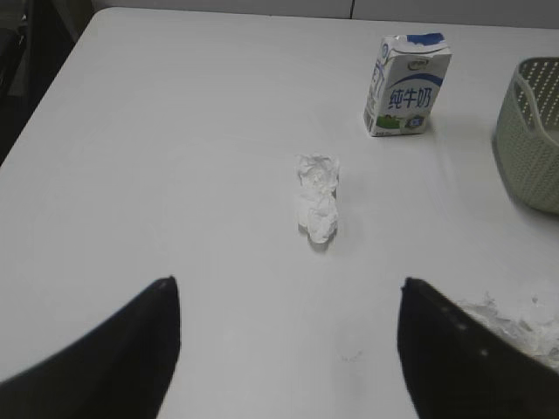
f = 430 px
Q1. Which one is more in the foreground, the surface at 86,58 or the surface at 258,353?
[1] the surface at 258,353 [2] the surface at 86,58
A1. [1]

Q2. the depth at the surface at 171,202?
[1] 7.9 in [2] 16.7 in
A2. [2]

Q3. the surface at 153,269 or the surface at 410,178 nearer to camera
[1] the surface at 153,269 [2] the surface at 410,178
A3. [1]

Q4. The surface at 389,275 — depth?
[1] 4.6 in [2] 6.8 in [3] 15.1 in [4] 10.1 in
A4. [3]

